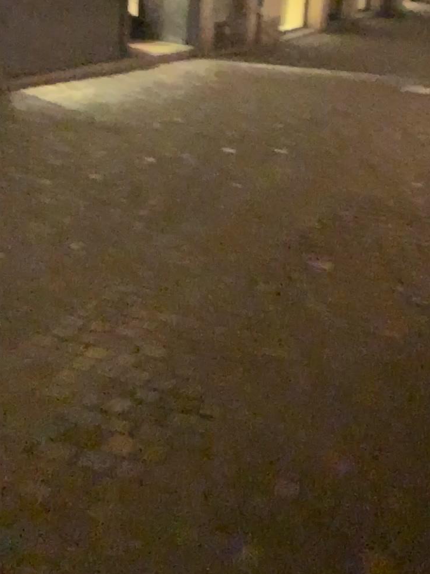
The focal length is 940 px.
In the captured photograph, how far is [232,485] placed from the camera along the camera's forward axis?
256cm

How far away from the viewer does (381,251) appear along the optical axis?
463cm

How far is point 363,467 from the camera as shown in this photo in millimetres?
2679

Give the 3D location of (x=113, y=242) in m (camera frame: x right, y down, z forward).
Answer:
(-0.48, -0.21, 4.46)

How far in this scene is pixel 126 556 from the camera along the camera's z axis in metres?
2.25

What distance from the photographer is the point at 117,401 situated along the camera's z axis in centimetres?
299

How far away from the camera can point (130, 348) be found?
3376 mm

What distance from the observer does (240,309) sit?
3801 millimetres

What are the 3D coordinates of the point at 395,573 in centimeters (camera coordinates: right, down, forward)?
(42, 67, 224)

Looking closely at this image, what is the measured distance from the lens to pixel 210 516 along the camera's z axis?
2.42 metres

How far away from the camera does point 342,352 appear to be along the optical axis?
3.44 m
